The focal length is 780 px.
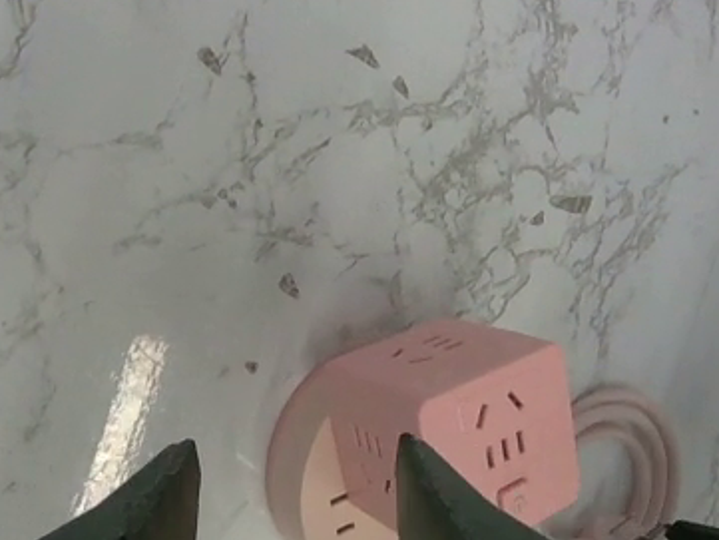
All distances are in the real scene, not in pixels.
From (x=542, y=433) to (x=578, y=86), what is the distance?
0.592 feet

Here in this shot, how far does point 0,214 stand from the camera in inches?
9.50

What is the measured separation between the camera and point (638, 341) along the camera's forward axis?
407 mm

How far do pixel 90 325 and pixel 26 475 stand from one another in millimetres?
55

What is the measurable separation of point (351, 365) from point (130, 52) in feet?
0.422

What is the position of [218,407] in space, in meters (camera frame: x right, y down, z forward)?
(-0.053, 0.052, 0.287)

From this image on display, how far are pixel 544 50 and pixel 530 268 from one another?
0.094 m

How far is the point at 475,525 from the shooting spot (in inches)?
3.81

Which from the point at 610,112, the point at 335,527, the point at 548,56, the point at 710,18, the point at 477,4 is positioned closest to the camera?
the point at 335,527

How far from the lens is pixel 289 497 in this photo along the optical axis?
28.6 cm

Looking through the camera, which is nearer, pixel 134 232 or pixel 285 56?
pixel 134 232

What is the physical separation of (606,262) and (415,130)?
0.128 m

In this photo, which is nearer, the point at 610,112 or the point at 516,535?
the point at 516,535

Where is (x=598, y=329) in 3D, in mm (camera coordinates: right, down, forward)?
(117, 30, 391)

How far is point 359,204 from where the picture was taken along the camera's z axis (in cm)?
31.2

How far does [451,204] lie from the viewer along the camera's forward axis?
13.19 inches

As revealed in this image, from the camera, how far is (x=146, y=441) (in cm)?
27.3

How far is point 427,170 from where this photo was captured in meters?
0.327

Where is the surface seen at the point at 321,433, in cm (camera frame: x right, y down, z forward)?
(-1.4, 5.9, 27.8)

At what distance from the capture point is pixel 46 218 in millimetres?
249

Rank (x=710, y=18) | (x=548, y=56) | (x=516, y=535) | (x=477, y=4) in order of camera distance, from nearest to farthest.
1. (x=516, y=535)
2. (x=477, y=4)
3. (x=548, y=56)
4. (x=710, y=18)

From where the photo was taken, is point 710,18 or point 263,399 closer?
point 263,399

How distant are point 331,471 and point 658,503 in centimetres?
22.4
